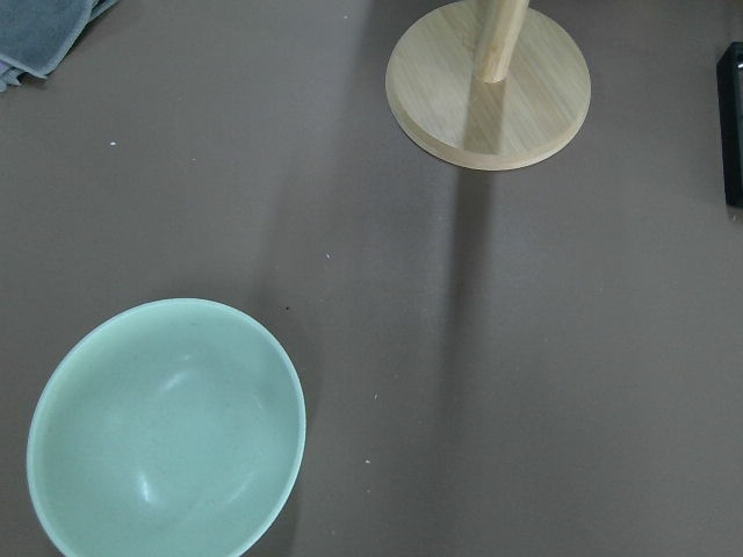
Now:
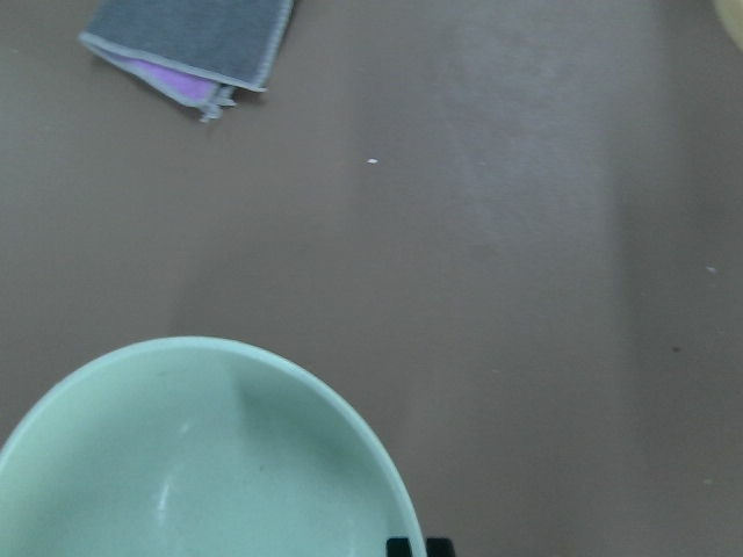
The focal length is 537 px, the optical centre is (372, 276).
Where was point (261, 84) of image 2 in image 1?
[46, 73]
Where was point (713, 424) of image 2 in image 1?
[296, 365]
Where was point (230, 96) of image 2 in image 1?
[17, 77]
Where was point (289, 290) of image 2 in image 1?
[15, 228]
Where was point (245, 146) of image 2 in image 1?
[19, 117]
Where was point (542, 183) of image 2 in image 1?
[232, 182]
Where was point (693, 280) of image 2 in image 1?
[314, 264]
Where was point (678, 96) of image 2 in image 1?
[342, 140]
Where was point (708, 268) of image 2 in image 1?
[327, 258]
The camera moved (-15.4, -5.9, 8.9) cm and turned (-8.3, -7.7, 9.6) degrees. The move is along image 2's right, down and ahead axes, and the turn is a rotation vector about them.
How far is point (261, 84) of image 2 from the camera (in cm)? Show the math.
Match in image 1: (46, 73)
Lens distortion: small
Corrected for the turn = (46, 73) rotated by (8.3, 7.7, -9.6) degrees = (88, 50)
Shift in x = 88 - 261 = -173 px
Pixels from centre = 88 - 372 = -284 px
Depth = (focal length * move right - pixels from centre * move ahead) / shift = (537 * (-15.4) - (-284) * 8.9) / (-173) = (-8269.8 - (-2527.6)) / (-173) = -5742.2 / (-173) = 33.2 cm
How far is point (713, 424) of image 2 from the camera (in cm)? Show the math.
Match in image 1: (296, 365)
Lens distortion: small
Corrected for the turn = (296, 365) rotated by (8.3, 7.7, -9.6) degrees = (378, 291)
Shift in x = 378 - 713 = -335 px
Pixels from centre = 378 - 372 = 6 px
Depth = (focal length * move right - pixels from centre * move ahead) / shift = (537 * (-15.4) - 6 * 8.9) / (-335) = (-8269.8 - 53.4) / (-335) = -8323.2 / (-335) = 24.8 cm
